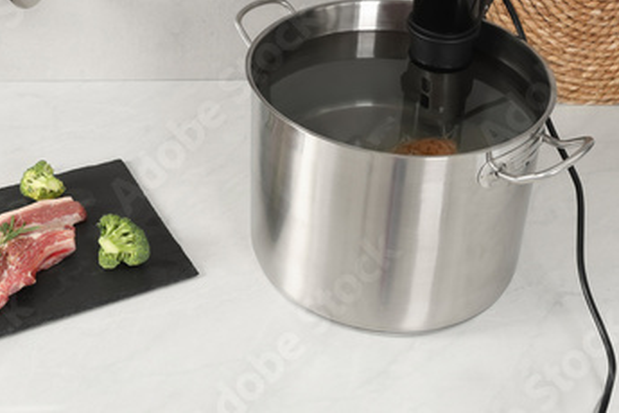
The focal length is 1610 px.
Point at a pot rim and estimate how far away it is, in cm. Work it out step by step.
Position in the image: (388, 153)
Opposite edges: (244, 60), (549, 114)
Span in pixels = √((549 - 244)² + (114 - 60)²) = 310 px
Physical span ≈ 24.5 cm
Distance = focal length × physical span / span in pixels = 1610 × 24.5 / 310 = 127.2 cm
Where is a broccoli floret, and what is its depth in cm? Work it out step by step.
Position in the image: (121, 243)
Opposite edges: (99, 221), (144, 261)
Span in pixels = √((144 - 99)² + (261 - 221)²) = 60 px
Physical span ≈ 5.3 cm
Distance = focal length × physical span / span in pixels = 1610 × 5.3 / 60 = 142.2 cm
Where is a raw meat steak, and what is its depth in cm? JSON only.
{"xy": [11, 270], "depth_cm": 141.0}
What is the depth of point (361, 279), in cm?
134.9
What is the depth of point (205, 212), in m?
1.536
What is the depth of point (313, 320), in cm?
141.0
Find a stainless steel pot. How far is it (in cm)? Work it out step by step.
Position in the image: (384, 196)
Opposite edges: (252, 6), (488, 304)
Span in pixels = √((488 - 252)² + (304 - 6)²) = 380 px
Physical span ≈ 31.9 cm
Distance = focal length × physical span / span in pixels = 1610 × 31.9 / 380 = 135.2 cm
